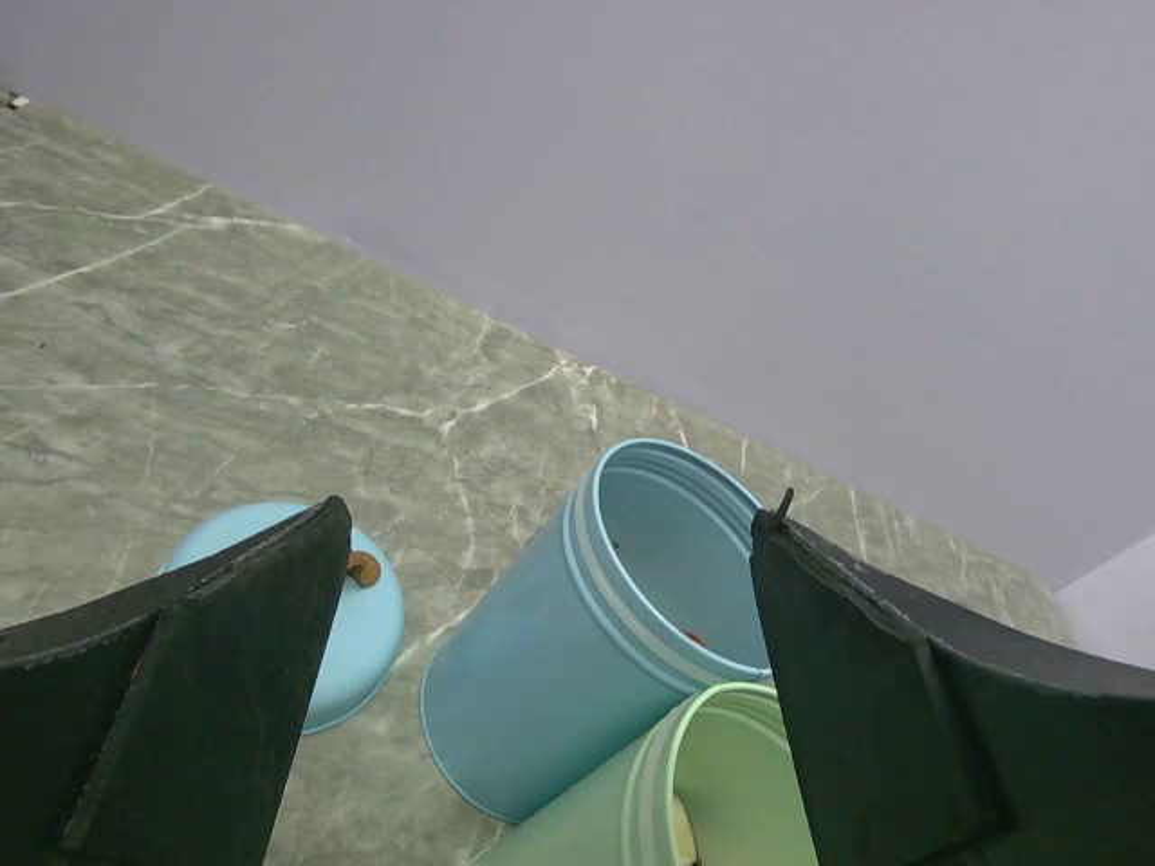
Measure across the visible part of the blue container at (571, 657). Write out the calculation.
True span ≈ 18.5 cm
Edge pixels: (480, 808), (747, 493)
Span in the image = √((747 − 480)² + (808 − 493)²) = 413 px
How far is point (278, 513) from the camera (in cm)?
33.3
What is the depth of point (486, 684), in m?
0.293
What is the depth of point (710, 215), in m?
0.550
